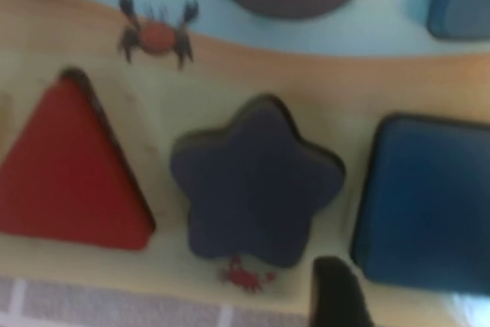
[request] Moving from the star at [254, 185] to the red triangle at [64, 173], does the horizontal pixel coordinate increase?
[reply] No.
[request] If I exchange the positions of the star at [254, 185] and the red triangle at [64, 173], which way does the star at [254, 185] travel in this photo, right or left?
[reply] Left.
